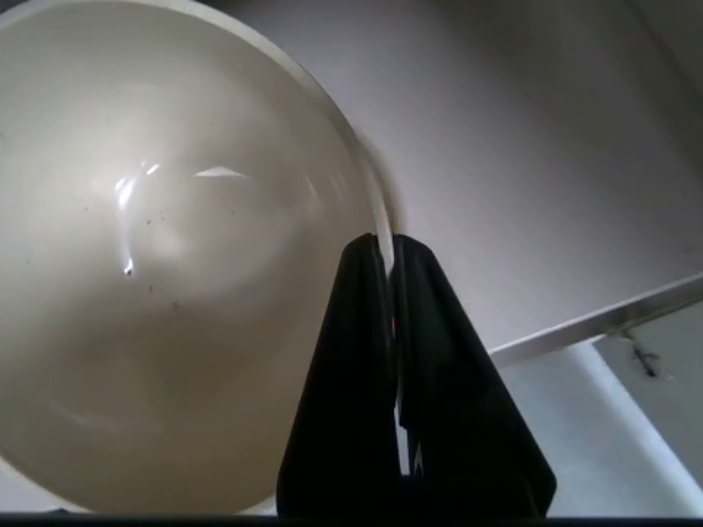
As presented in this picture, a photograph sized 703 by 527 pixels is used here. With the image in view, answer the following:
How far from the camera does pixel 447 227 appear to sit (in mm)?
235

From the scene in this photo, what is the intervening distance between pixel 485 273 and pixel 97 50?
0.175 meters

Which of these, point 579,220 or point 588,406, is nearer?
point 579,220

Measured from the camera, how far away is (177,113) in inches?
6.67

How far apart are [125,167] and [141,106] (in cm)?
2.7

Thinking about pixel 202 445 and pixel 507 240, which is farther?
pixel 507 240

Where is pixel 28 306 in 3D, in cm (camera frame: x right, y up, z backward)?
(-11.7, -1.6, -17.2)

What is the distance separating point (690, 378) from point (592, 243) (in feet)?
0.474

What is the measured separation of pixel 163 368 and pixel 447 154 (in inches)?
6.52

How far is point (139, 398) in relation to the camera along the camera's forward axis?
178 millimetres

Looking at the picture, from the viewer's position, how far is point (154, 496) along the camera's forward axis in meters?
0.154

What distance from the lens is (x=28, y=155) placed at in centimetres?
16.5

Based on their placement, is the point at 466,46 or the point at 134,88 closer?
the point at 134,88

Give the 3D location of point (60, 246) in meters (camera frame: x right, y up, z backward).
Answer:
(-0.109, 0.006, -0.178)

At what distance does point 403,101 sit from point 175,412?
0.184m

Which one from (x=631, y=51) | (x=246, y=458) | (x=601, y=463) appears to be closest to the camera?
(x=246, y=458)

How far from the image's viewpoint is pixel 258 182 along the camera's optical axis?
180 mm

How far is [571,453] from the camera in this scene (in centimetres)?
54.6

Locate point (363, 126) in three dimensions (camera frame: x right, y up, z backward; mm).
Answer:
(7, 72, -252)

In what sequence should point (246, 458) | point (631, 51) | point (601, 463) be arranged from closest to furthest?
1. point (246, 458)
2. point (631, 51)
3. point (601, 463)

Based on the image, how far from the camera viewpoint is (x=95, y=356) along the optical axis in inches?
7.04

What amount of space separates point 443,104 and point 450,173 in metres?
0.038

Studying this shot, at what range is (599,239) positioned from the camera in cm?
21.4
